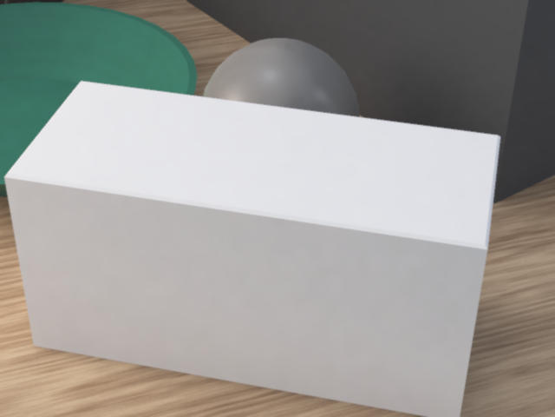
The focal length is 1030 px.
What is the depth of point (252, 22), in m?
0.47
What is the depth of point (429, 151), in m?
0.29
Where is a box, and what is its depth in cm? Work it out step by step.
Position in the image: (257, 244)
Endpoints: (11, 217), (483, 278)
Size in pixels = √((483 − 11)² + (278 − 217)²) = 476 px
True size ≈ 12.8 cm
Depth = focal length × true size ÷ size in pixels = 1030 × 12.8 ÷ 476 = 27.7 cm
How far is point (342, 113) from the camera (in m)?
0.35
